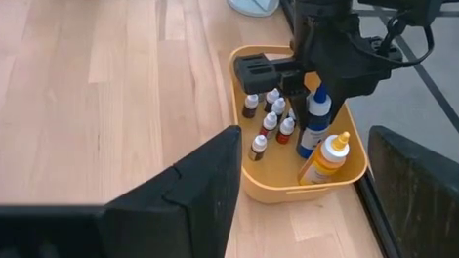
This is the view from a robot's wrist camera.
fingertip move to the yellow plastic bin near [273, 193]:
left: 0.7 cm, down: 16.2 cm and forward: 17.4 cm
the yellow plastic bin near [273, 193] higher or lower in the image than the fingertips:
lower
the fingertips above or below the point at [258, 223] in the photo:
above
